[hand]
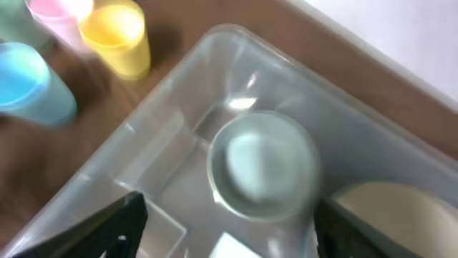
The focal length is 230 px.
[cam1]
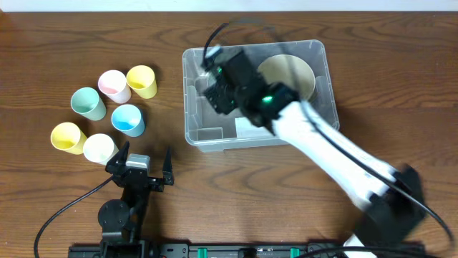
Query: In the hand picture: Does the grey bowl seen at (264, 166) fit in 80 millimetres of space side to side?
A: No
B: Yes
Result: A
